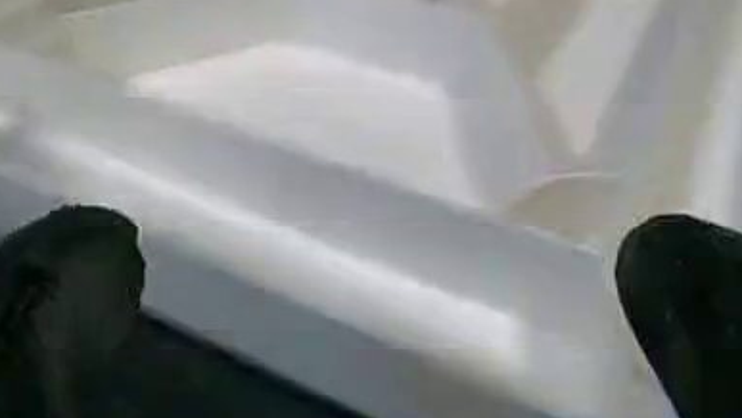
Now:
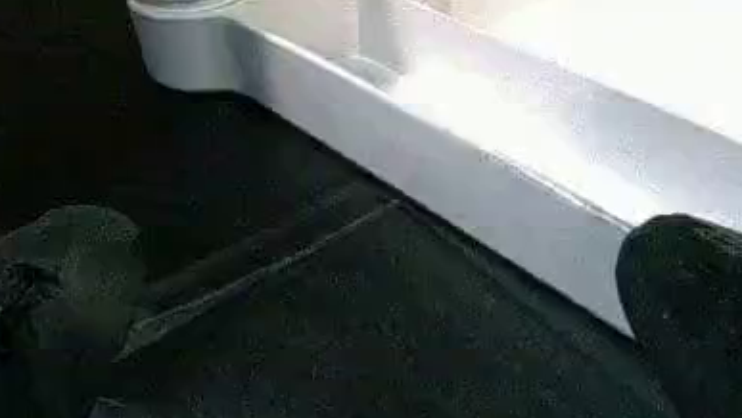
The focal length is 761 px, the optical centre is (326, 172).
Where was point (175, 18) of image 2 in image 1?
out of view
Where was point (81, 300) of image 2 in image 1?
on the gripper
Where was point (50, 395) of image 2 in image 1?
on the gripper
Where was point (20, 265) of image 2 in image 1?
on the gripper
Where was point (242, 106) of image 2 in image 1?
out of view
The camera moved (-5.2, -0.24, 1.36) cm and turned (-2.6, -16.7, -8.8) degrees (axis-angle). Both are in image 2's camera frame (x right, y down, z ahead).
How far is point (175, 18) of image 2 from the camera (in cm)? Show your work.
Match in image 1: out of view, so can't triangulate
Estimated depth ≈ 27.4 cm
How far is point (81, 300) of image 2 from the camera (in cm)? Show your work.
Match in image 1: it moves with the camera, so can't triangulate
Estimated depth ≈ 8.1 cm
